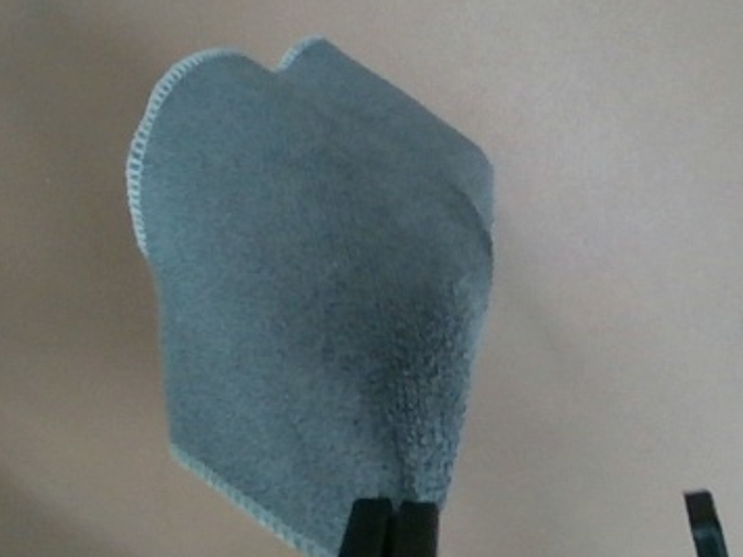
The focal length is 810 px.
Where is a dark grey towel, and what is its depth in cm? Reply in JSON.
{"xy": [309, 211], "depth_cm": 19.9}
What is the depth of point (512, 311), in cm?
66.0
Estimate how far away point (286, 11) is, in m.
0.511
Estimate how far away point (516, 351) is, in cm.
68.1
